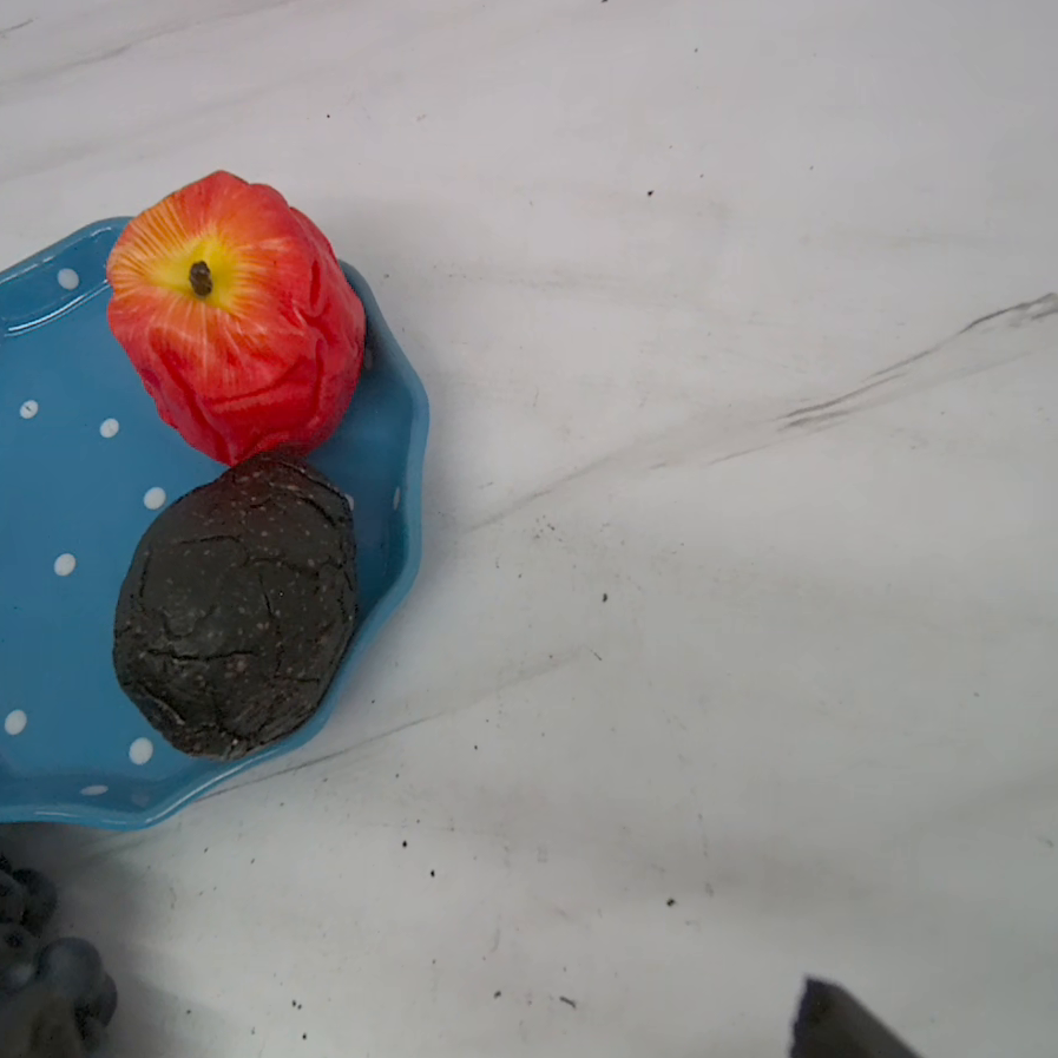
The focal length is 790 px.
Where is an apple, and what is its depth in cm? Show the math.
Location: (234, 302)
Edges: (142, 380), (338, 266)
Size in pixels = sqrt((338 - 142)^2 + (380 - 266)^2) = 227 px
Actual size ≈ 5.9 cm
Depth = focal length * actual size / size in pixels = 790 * 5.9 / 227 = 20.5 cm
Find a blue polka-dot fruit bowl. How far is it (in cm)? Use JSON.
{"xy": [21, 464], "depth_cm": 27.2}
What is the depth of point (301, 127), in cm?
31.6
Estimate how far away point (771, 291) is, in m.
0.266
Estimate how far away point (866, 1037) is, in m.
0.083
